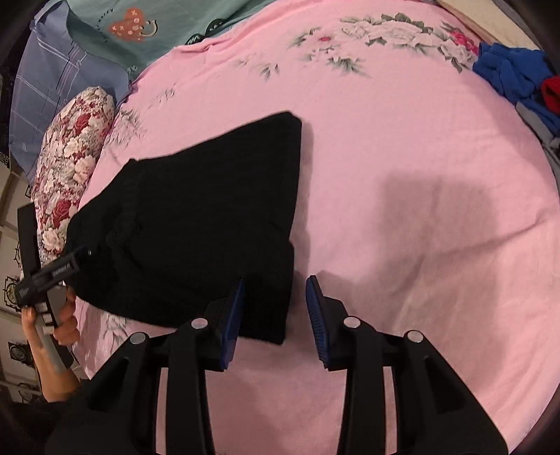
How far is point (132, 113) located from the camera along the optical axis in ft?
1.363

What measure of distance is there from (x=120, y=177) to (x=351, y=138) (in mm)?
341

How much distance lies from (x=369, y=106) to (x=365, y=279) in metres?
0.153

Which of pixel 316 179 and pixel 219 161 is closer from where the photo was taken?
pixel 316 179

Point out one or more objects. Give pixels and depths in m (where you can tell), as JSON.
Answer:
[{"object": "blue checked pillow", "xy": [52, 81]}, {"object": "pants", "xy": [196, 224], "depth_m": 0.178}]

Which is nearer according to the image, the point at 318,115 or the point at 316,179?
the point at 316,179

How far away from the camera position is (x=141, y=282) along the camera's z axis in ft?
0.573

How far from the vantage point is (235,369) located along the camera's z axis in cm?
12.3

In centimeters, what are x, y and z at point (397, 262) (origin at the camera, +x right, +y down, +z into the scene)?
(7.2, 2.1, 11.4)

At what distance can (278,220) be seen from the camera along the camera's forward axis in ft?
0.502

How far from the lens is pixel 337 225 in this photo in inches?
5.42

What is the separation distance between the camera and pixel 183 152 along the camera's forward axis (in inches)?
8.78

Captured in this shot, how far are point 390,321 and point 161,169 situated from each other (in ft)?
0.867

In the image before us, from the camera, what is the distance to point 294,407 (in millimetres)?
99

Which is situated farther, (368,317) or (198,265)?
(198,265)

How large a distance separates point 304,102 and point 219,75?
0.197 meters

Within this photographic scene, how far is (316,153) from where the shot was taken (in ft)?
0.542

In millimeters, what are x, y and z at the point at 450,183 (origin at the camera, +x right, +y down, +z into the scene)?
(123, -32, 114)
